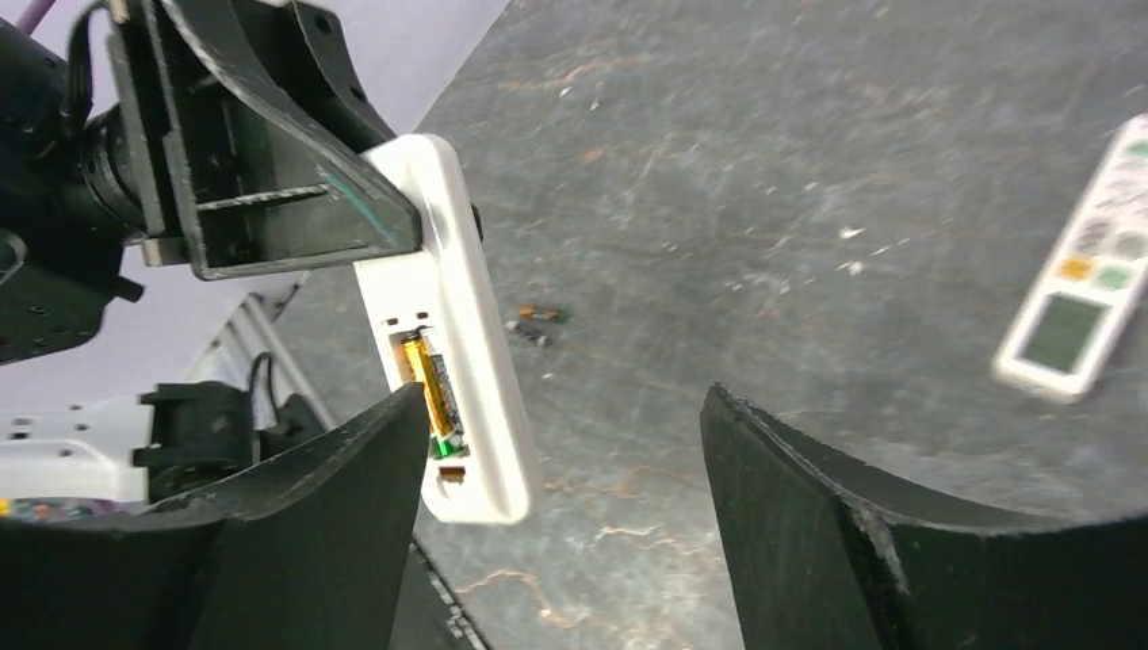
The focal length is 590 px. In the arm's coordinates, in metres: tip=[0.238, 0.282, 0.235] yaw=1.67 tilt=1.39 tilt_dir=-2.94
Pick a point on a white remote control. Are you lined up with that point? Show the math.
White remote control: at (1078, 308)
Going straight down, the gripper lands at: (770, 518)
Error right in the picture ≈ 0.160 m
Error up in the picture ≈ 0.079 m
Picture right, in the arm's axes = (cos(yaw), sin(yaw)) = (cos(1.67), sin(1.67)) = (-0.099, 0.995)
Picture up, in the arm's axes = (-sin(yaw), cos(yaw)) = (-0.995, -0.099)
Move = error right × picture right + error up × picture up = 0.160 × (-0.099, 0.995) + 0.079 × (-0.995, -0.099) = (-0.094, 0.151) m
New position = tip + move = (0.238, 0.282) + (-0.094, 0.151) = (0.144, 0.433) m
Length of the move = √((-0.094)² + 0.151²) = 0.178 m
Lined up (within 0.02 m)? 0.178 ≥ 0.02, so no
